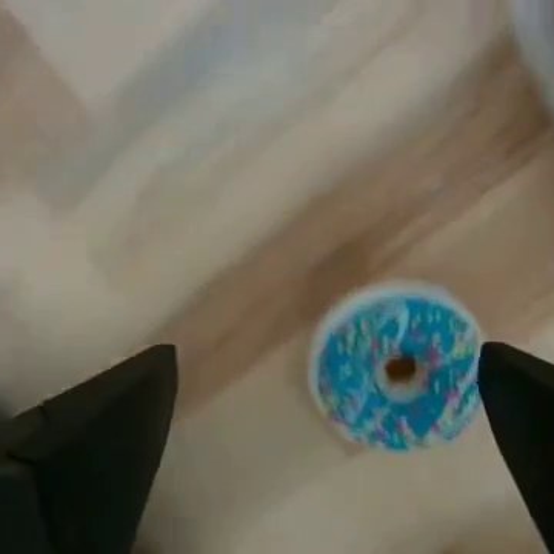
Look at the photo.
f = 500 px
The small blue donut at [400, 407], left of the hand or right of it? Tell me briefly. Looks like right.
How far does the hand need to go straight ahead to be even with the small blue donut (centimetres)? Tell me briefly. Roughly 2.2 cm ahead of the tips.
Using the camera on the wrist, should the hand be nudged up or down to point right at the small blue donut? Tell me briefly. Down, toward the small blue donut.
